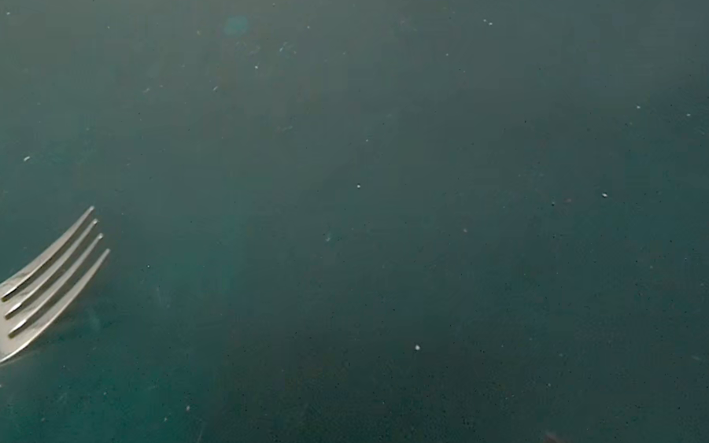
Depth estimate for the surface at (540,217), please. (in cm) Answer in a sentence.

The camera sees the surface at (540,217) at a depth of 21.7 cm.

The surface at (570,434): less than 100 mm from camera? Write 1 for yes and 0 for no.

0

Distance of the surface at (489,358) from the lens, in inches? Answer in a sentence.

The surface at (489,358) lies at roughly 7.3 in from the camera.

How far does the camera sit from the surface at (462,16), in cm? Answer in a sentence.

The camera sees the surface at (462,16) at a depth of 28.1 cm.

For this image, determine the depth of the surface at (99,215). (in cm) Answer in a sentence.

Looking through the camera, the surface at (99,215) is about 19.4 cm away.

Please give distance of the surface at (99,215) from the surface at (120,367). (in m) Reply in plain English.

Straight-line distance, the surface at (99,215) to the surface at (120,367): 0.059 m.

